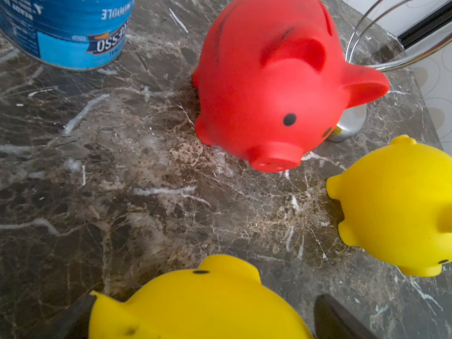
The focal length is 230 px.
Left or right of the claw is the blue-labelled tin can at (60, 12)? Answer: left
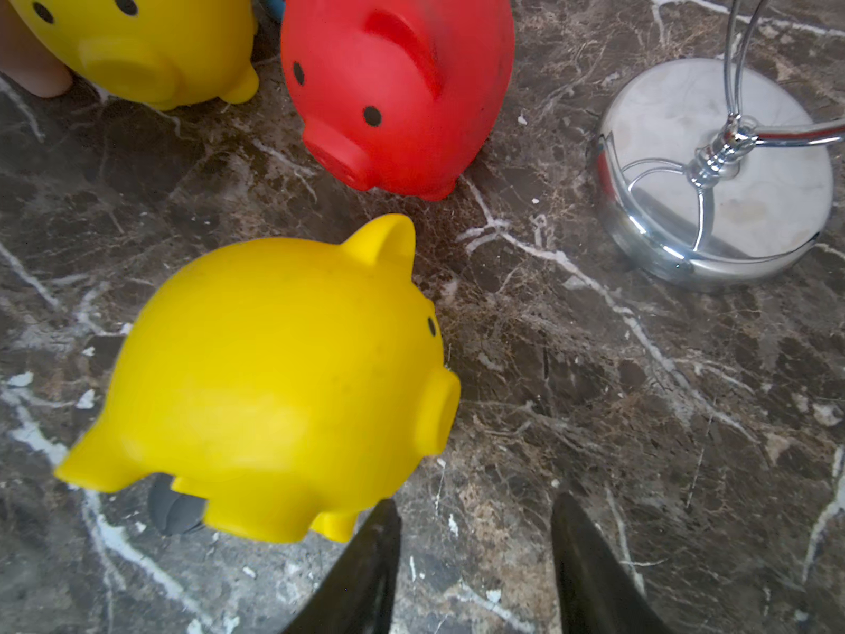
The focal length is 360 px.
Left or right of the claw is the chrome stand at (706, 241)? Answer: right
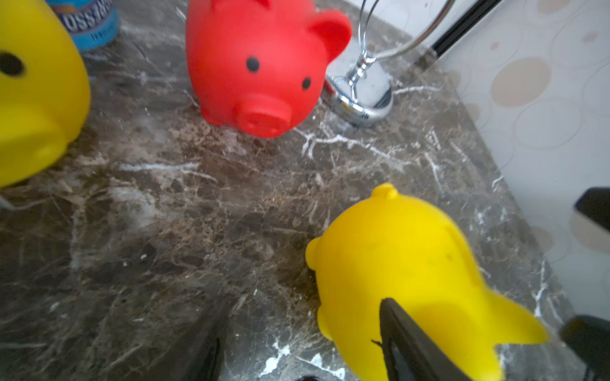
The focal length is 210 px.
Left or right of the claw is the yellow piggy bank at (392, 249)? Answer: right
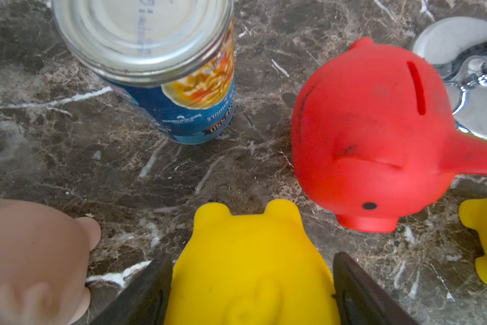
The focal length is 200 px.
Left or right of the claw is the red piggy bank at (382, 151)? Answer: right
